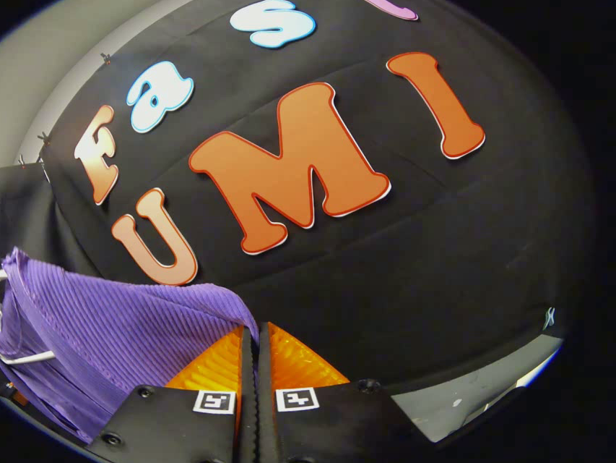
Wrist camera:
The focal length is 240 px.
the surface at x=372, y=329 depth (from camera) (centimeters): 63.4
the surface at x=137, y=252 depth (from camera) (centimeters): 60.6
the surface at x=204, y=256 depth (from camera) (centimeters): 58.6
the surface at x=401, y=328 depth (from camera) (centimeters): 62.8
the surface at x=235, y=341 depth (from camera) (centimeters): 11.5
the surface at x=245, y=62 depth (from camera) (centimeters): 42.6
